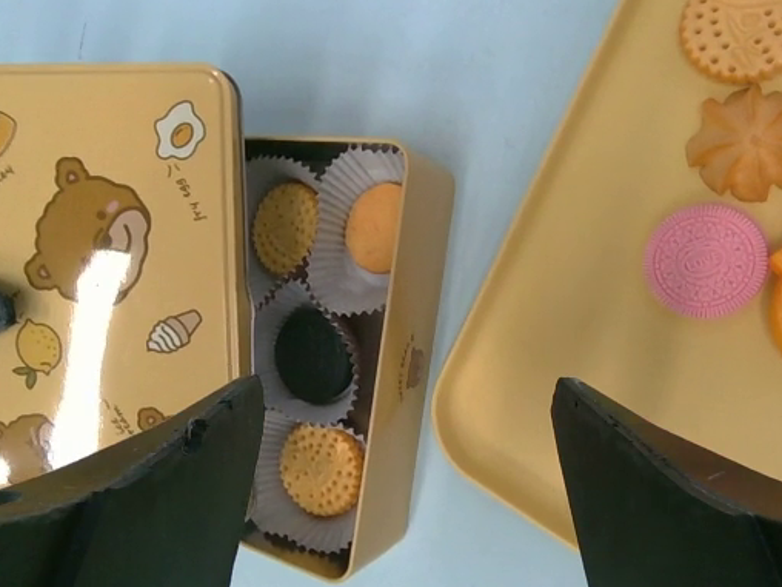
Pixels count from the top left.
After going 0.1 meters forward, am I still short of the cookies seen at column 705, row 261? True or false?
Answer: False
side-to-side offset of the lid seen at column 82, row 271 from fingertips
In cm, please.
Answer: 12.8 to the left
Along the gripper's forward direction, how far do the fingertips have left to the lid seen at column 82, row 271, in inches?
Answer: 3.2
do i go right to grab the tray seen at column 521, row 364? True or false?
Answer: True
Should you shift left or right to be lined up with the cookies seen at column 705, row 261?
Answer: right
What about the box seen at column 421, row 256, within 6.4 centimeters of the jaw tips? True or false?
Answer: False
